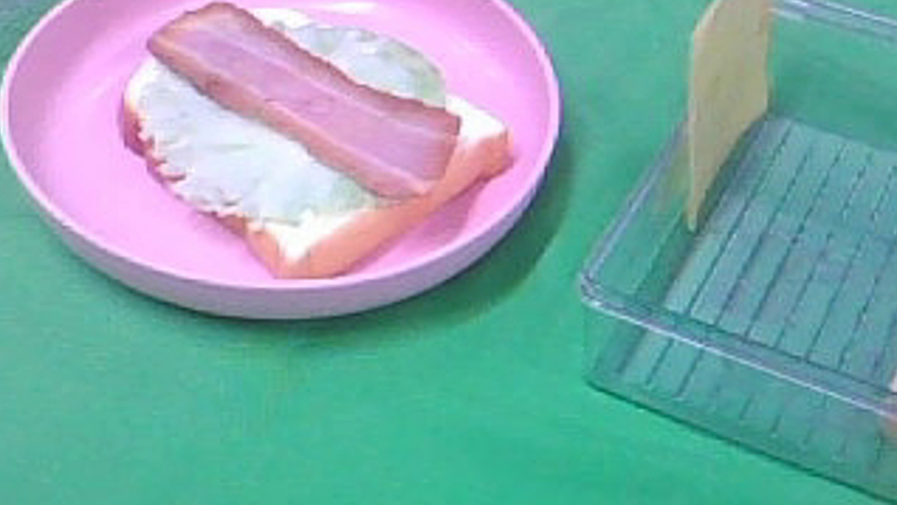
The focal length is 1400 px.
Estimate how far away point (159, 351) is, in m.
0.474
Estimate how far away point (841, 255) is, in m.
0.516
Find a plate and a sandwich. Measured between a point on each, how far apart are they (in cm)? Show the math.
Plate: pixel (100, 198), depth ~ 51.2 cm
Sandwich: pixel (320, 136), depth ~ 50.0 cm
Difference in the image plane ~ 8.3 cm
Depth difference = 51.2 - 50.0 = 1.2 cm
Distance = sqrt(difference in the image plane**2 + depth difference**2) = sqrt(8.3**2 + 1.2**2) = 8.4 cm
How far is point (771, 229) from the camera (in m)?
0.524
